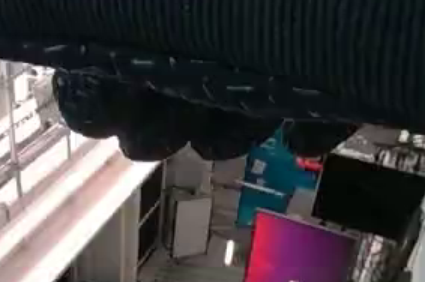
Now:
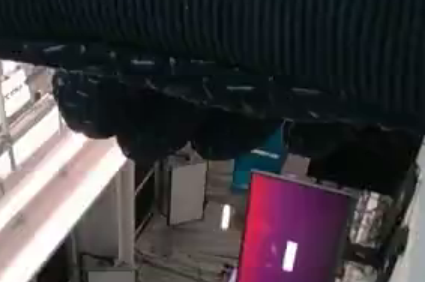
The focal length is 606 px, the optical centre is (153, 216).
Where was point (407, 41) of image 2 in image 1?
on the gripper
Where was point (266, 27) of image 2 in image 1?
on the gripper
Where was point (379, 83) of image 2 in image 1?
on the gripper
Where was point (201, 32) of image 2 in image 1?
on the gripper
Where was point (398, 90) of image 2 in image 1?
on the gripper
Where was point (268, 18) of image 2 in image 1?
on the gripper
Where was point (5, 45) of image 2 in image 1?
on the gripper
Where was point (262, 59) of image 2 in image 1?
on the gripper
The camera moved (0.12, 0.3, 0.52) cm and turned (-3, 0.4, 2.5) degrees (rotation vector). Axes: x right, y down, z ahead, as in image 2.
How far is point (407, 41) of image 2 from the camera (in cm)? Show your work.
Same point in image 1: it moves with the camera, so can't triangulate
Estimated depth ≈ 5.9 cm
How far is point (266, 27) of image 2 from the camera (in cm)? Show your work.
Same point in image 1: it moves with the camera, so can't triangulate
Estimated depth ≈ 6.4 cm
